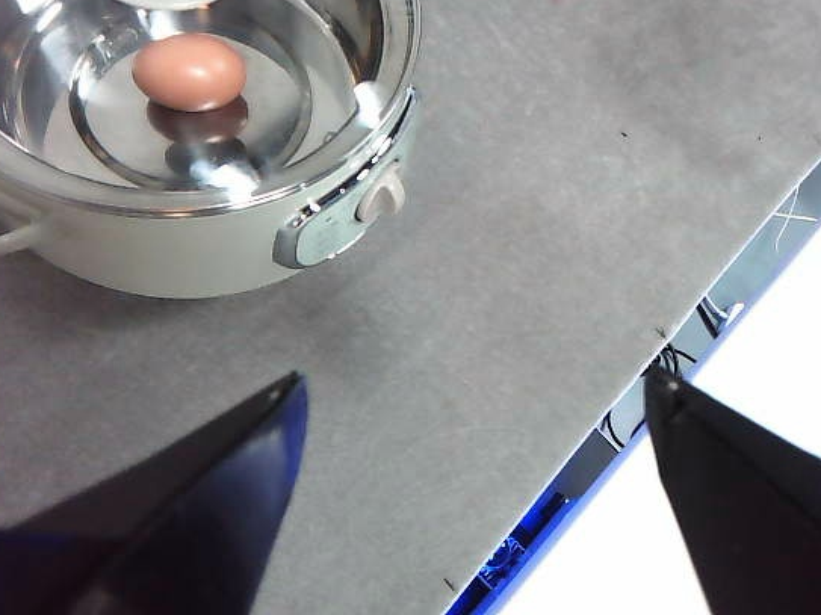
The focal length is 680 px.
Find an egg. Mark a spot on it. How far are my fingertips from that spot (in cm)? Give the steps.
Where the fingertips would meet: pixel (475, 391), depth ≈ 13.3 cm
Egg: pixel (189, 71), depth ≈ 37.7 cm
Forward = object depth - fingertip depth = 37.7 - 13.3 = 24.4 cm
Right of the fingertips ≈ -15.6 cm
Down from the fingertips ≈ -12.6 cm
Total distance = sqrt(forward^2 + right^2 + down^2) = sqrt(24.4^2 + (-15.6)^2 + (-12.6)^2) = 31.6 cm
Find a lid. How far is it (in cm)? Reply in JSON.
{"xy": [318, 17], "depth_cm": 44.2}
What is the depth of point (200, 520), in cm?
9.1
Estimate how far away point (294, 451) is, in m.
0.124
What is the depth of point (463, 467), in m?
0.421
